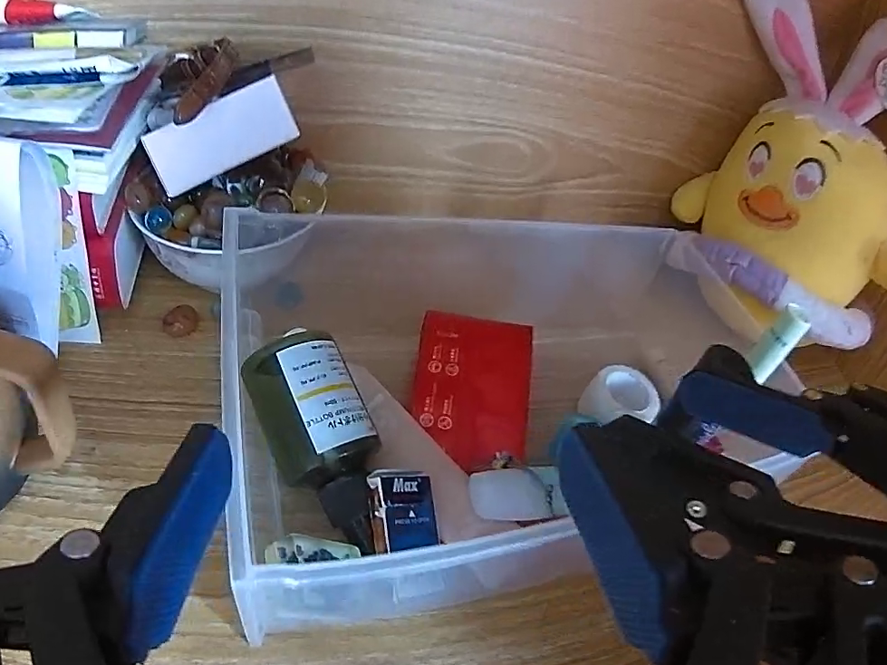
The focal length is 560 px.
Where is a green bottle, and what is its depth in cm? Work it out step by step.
Position in the image: (313, 416)
Edge pixels: (276, 465), (372, 423)
Span in pixels = √((372 - 276)² + (465 - 423)²) = 105 px
Real span ≈ 4.0 cm
Distance from the camera = focal length × real span / span in pixels = 560 × 4.0 / 105 = 21.3 cm
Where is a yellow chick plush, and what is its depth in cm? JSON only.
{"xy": [796, 211], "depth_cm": 28.9}
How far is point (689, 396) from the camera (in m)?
0.19
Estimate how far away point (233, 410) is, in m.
0.16
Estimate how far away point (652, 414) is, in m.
0.25
